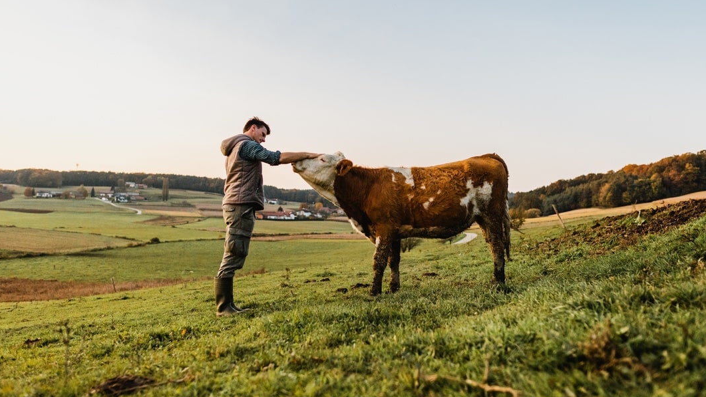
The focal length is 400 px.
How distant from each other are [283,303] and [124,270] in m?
34.9

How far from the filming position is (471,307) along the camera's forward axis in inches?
221

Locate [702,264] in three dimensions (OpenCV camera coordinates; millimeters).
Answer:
(4392, 829, 4954)

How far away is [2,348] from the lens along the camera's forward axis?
734 centimetres

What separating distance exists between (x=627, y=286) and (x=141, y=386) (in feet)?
15.7

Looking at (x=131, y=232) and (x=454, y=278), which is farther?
(x=131, y=232)

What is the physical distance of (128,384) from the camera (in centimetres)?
365

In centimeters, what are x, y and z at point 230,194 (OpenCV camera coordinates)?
(-232, -7, 749)

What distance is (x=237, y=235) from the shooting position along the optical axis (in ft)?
24.3

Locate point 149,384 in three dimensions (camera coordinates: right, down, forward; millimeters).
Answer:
(-1863, 1700, 3633)

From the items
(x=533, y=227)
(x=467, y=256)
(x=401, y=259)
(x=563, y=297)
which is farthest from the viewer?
(x=533, y=227)

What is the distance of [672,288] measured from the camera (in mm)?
3665

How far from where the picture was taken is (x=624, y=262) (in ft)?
24.0

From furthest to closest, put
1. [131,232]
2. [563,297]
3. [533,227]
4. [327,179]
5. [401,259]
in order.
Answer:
[131,232]
[533,227]
[401,259]
[327,179]
[563,297]

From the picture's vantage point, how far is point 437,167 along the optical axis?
8006 millimetres

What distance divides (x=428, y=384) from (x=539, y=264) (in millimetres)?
8758

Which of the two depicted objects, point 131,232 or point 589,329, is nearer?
point 589,329

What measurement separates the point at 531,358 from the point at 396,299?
3982mm

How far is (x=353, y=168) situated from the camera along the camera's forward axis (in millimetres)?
8177

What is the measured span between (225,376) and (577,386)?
2.88m

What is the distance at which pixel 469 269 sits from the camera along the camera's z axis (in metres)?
13.4

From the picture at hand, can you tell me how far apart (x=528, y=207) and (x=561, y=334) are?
81.4 metres

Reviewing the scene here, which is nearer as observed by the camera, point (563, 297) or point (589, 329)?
point (589, 329)
